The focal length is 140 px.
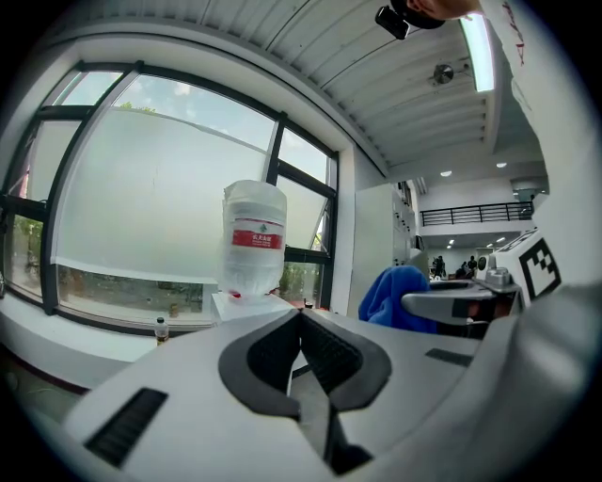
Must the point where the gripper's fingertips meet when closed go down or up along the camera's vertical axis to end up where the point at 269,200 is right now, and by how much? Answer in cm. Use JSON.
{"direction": "up", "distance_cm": 19.9}

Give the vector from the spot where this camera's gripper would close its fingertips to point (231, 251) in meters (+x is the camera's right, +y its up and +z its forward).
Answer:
(-0.252, 0.012, 0.364)

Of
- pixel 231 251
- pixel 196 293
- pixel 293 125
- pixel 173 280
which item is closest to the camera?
pixel 231 251

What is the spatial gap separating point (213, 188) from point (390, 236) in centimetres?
156.9

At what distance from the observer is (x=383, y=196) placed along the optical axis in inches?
50.94

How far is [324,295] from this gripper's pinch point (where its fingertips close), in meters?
1.67

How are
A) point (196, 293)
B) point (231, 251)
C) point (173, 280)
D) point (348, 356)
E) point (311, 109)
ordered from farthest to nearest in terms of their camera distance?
point (311, 109) > point (196, 293) > point (173, 280) > point (231, 251) > point (348, 356)

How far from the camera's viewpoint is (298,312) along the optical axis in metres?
0.10

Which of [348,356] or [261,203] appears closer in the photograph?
[348,356]

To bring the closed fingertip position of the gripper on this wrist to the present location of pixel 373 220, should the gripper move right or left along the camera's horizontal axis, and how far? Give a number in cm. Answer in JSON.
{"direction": "right", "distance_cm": 73.6}

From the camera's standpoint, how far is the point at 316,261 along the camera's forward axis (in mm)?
1562

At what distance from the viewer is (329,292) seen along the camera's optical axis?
1.63m

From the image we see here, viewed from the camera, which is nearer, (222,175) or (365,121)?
(222,175)

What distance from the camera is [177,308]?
0.80 m

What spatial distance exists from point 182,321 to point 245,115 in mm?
1926

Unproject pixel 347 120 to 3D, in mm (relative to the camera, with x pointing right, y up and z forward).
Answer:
(599, 1538, 1445)

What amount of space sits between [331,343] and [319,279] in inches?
68.59

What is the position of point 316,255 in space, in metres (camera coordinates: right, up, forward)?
(0.175, -0.169, 1.551)

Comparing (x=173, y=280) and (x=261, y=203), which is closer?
(x=261, y=203)

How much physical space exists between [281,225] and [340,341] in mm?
513

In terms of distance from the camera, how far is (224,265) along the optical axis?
482 millimetres

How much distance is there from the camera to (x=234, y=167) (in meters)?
1.06

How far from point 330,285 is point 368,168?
180.3 cm

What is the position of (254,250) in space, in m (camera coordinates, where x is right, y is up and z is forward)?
(-0.161, -0.037, 0.481)

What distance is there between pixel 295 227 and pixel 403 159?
2493 mm

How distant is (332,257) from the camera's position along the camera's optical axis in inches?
65.64

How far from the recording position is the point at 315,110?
1.24 m
